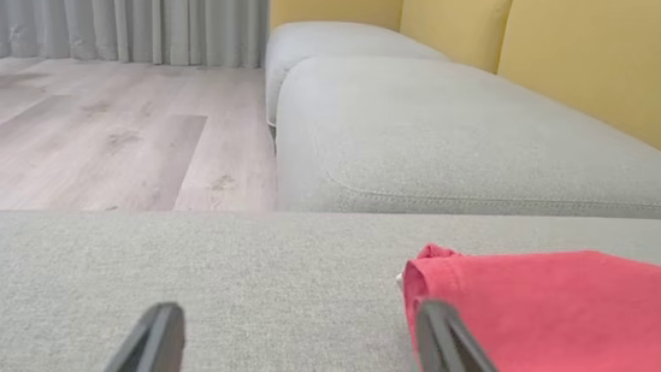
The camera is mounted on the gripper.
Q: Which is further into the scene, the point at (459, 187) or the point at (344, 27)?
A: The point at (344, 27)
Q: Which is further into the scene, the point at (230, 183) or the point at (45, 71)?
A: The point at (45, 71)
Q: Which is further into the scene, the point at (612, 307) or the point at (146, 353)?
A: The point at (612, 307)
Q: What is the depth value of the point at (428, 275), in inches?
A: 10.1 inches
